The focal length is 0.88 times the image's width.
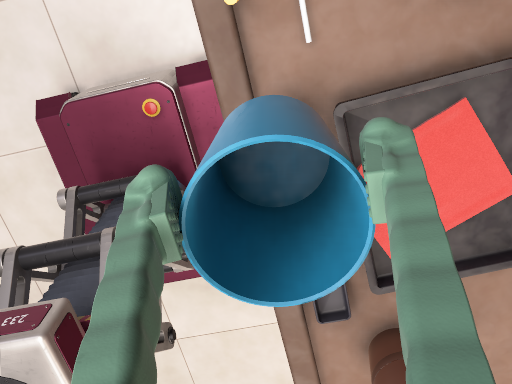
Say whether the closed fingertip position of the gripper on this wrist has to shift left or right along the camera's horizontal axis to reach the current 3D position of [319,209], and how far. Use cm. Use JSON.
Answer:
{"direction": "right", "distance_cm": 2.4}

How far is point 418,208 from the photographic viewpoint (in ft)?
0.37

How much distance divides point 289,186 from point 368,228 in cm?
7.4

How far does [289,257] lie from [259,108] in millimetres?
64

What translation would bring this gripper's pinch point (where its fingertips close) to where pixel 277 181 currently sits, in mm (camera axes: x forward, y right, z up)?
(51, 6, -2)

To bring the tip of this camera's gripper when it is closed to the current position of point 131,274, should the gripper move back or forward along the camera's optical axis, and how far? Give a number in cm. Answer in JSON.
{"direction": "back", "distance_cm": 6.0}

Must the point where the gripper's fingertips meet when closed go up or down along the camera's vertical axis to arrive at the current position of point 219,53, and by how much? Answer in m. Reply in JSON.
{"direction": "up", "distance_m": 0.178}

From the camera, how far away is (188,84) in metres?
1.23

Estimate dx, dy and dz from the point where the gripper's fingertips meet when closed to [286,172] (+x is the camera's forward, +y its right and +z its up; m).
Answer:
(0.049, 0.010, 0.002)

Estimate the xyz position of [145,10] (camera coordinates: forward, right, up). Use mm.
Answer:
(1331, -325, 534)

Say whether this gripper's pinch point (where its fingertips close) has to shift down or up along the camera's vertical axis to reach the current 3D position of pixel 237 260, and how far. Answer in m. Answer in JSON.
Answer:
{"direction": "down", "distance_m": 0.035}

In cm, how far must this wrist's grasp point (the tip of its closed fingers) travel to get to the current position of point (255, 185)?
5.3

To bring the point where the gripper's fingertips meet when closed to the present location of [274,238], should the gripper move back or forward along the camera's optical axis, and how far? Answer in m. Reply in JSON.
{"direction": "forward", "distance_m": 0.033}

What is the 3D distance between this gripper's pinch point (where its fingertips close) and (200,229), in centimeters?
3.4

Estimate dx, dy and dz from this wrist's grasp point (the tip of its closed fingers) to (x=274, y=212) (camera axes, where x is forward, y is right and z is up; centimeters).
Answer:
(5.3, 0.4, -1.7)

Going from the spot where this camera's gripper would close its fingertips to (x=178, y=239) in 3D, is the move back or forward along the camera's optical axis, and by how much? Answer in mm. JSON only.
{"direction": "back", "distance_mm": 27}

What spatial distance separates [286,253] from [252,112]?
2.44 inches

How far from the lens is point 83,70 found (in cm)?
140.9

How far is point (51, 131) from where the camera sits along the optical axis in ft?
4.23

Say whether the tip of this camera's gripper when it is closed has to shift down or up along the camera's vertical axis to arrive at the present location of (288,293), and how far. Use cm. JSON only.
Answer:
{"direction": "down", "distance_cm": 4.6}
